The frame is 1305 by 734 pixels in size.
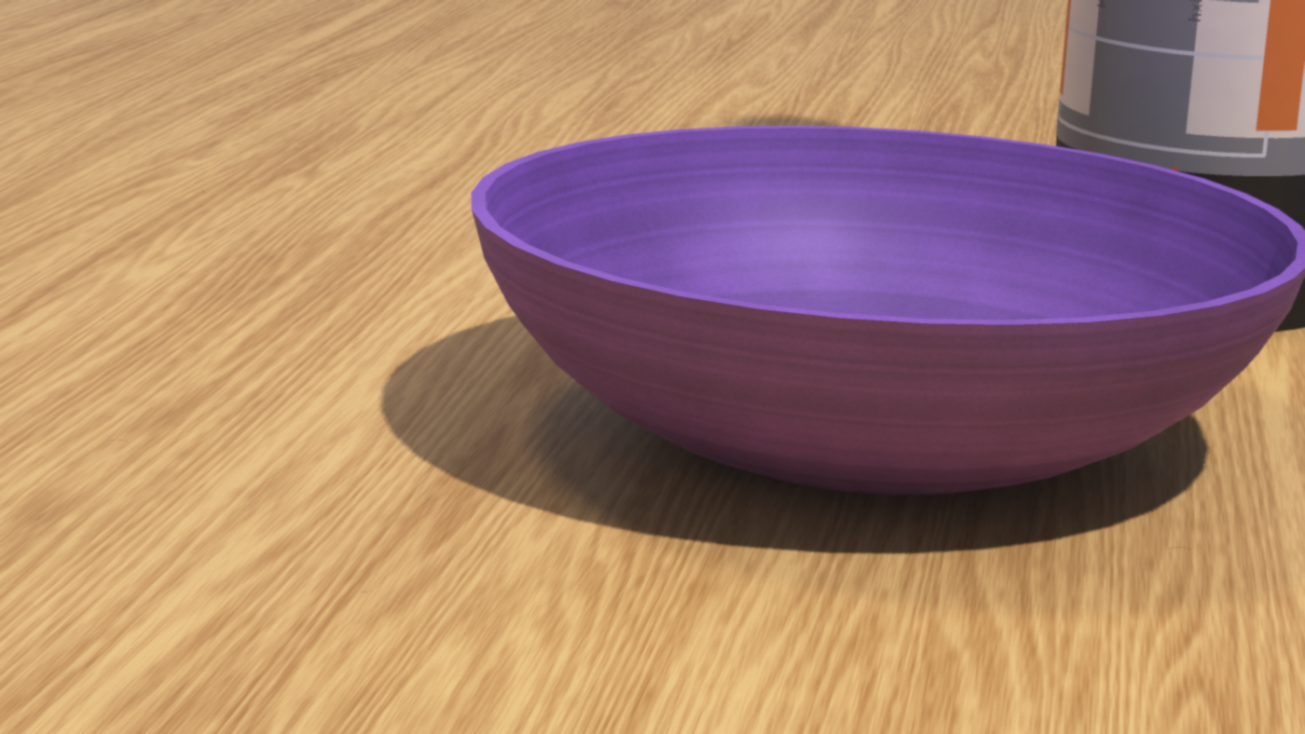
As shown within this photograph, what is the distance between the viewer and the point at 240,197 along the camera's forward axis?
716mm

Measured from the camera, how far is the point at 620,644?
1.370ft

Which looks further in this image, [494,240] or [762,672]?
[494,240]

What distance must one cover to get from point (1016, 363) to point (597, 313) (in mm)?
78

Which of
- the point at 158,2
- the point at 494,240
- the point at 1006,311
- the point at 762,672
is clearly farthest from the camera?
the point at 158,2

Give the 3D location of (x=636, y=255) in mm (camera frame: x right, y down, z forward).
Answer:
(-4, -26, 570)

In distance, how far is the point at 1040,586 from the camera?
0.45 meters

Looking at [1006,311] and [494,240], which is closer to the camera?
[494,240]

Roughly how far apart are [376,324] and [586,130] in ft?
0.80

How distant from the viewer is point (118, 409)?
20.73 inches

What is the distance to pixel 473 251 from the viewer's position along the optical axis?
66.6cm

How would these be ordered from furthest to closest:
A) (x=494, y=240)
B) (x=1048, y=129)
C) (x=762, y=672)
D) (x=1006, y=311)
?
(x=1048, y=129)
(x=1006, y=311)
(x=494, y=240)
(x=762, y=672)

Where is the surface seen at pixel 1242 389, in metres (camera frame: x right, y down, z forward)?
(0.136, 0.005, 0.572)

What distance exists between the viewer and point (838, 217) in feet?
1.95

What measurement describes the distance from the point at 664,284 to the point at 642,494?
9.2cm

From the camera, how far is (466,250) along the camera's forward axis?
0.67 m

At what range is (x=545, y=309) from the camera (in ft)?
1.55

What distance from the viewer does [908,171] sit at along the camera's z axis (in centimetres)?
59.4

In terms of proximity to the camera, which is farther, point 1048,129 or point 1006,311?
point 1048,129

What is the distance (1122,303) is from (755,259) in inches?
3.40

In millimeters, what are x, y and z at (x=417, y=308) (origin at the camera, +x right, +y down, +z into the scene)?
(-58, -14, 610)

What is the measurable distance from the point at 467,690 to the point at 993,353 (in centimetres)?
11.2

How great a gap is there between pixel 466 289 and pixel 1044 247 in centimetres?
14.8
